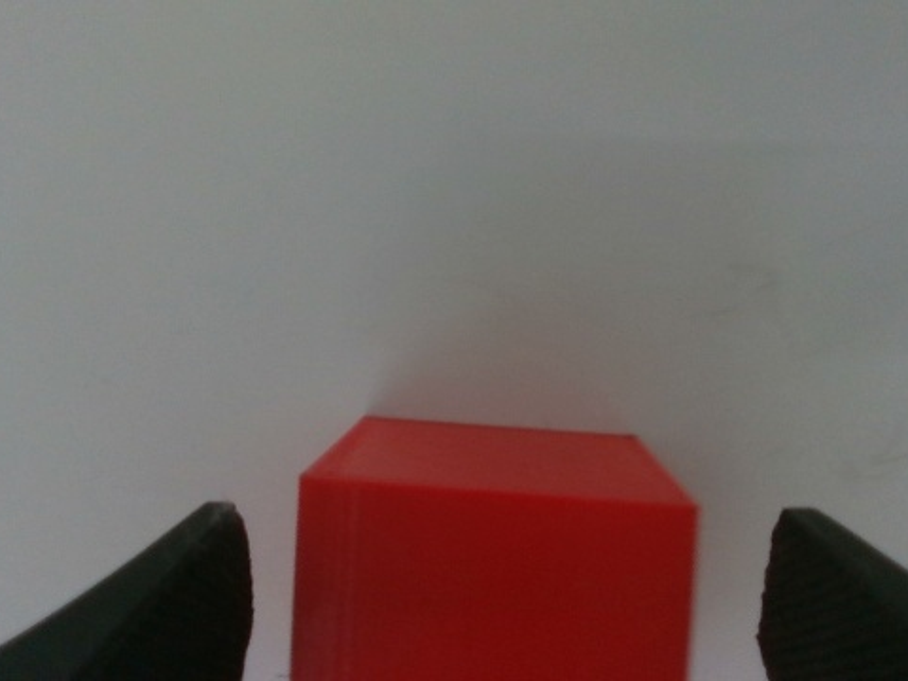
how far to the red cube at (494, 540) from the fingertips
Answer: 16 mm
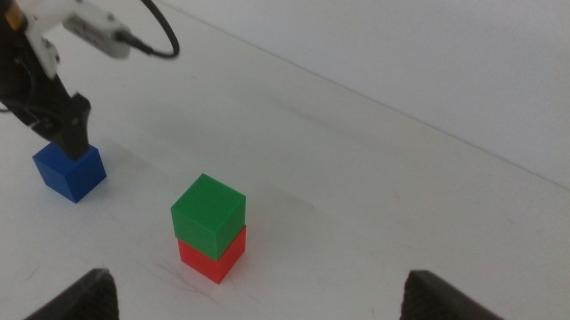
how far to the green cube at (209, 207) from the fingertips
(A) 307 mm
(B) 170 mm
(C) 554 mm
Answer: (A)
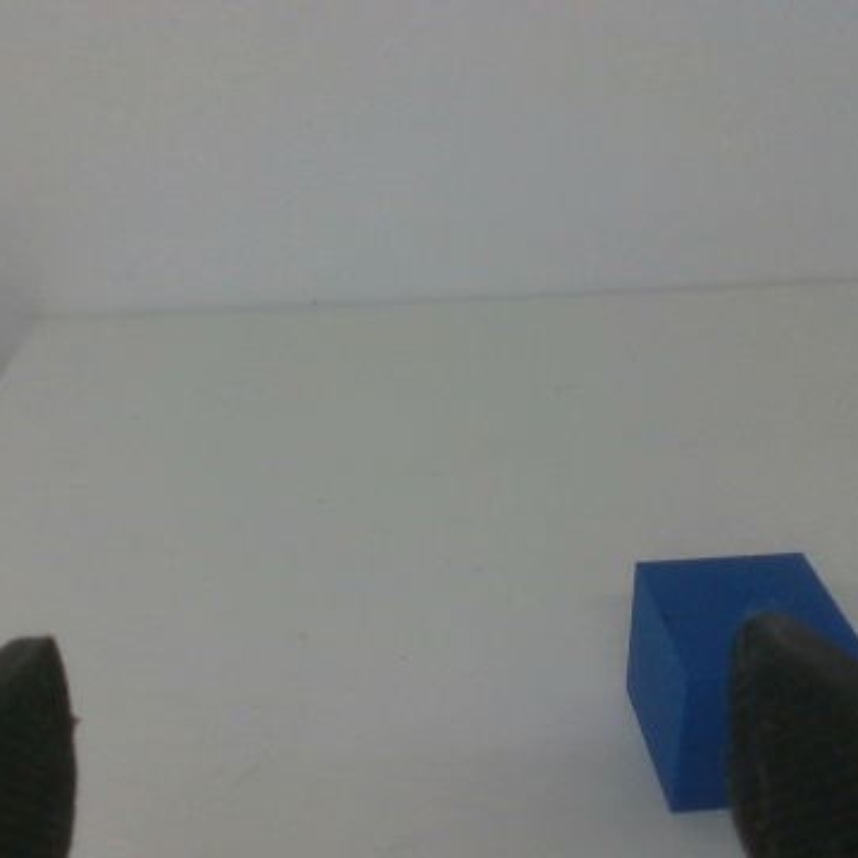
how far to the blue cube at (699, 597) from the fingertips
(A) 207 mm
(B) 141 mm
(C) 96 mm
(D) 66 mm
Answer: (A)
